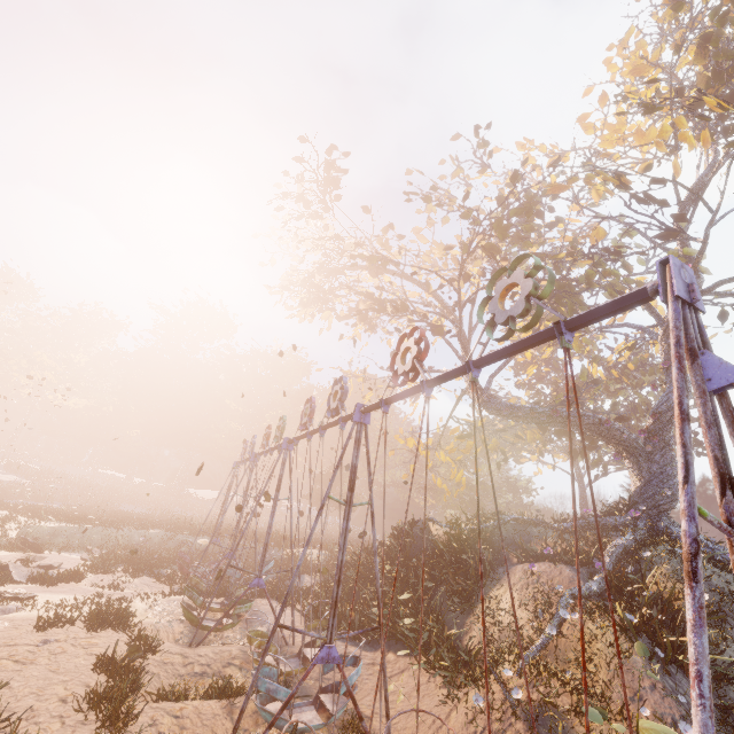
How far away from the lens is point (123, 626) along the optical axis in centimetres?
1084

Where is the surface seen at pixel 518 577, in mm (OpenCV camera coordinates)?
(5085, 7043, 12281)

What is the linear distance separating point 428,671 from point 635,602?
638 centimetres

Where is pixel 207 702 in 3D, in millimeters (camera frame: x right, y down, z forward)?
(-3333, 6988, 7645)

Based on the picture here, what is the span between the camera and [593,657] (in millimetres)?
8781

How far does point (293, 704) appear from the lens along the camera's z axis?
713cm

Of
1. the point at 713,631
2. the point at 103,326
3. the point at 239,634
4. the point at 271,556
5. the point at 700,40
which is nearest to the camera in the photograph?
the point at 713,631

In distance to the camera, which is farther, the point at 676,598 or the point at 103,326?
the point at 103,326

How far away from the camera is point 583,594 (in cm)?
1076

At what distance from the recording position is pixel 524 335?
24438 mm

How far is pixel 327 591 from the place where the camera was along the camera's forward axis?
16766mm

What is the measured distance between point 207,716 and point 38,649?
4955 millimetres

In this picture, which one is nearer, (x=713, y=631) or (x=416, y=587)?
(x=713, y=631)

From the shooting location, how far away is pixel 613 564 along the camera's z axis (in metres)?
12.2

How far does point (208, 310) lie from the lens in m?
77.7

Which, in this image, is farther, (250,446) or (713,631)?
(250,446)

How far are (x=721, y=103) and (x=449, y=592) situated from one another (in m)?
16.6

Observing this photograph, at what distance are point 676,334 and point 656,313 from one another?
2019 centimetres

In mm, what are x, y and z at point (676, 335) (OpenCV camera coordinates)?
(2316, -236, 2750)

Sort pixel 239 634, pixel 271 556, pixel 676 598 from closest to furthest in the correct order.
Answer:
pixel 676 598
pixel 239 634
pixel 271 556

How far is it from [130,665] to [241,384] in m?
70.4

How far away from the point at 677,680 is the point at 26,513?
116 feet

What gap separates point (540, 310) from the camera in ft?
14.3
